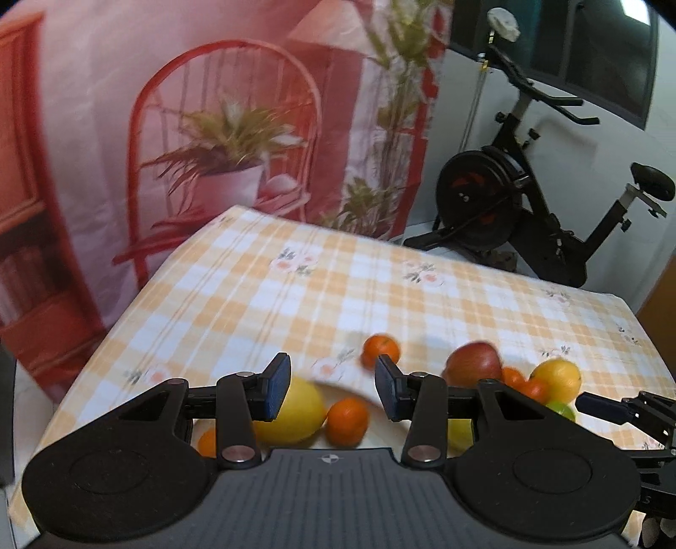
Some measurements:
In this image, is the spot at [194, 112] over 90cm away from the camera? Nope.
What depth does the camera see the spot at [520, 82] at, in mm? 800mm.
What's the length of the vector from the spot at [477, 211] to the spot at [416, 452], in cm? 146.0cm.
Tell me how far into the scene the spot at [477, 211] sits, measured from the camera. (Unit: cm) 131.1cm.
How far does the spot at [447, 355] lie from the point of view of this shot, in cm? 33.3cm.
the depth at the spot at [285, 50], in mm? 458mm.
